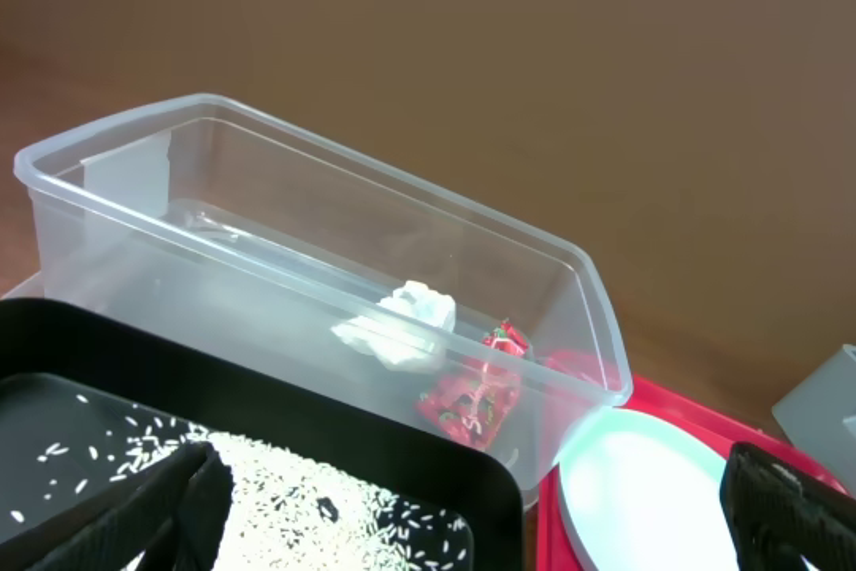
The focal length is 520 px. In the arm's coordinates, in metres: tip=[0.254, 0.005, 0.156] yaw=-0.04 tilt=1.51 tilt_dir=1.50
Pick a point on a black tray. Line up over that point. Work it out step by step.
Black tray: pixel (51, 354)
Spot straight below the gripper: below the image
Offset right in the image ≈ -0.163 m
Offset up in the image ≈ 0.138 m
Image right, in the arm's axes = (cos(yaw), sin(yaw)) = (cos(-0.04), sin(-0.04)) = (0.999, -0.040)
Image up, in the arm's axes = (-sin(yaw), cos(yaw)) = (0.040, 0.999)
Move = offset right × image right + offset up × image up = -0.163 × (0.999, -0.040) + 0.138 × (0.040, 0.999) = (-0.157, 0.144) m
Goal = tip + move = (0.254, 0.005) + (-0.157, 0.144) = (0.097, 0.149) m
Distance to move = √((-0.157)² + 0.144²) = 0.213 m
Already lined up (within 0.02 m)? 0.213 ≥ 0.02, so no
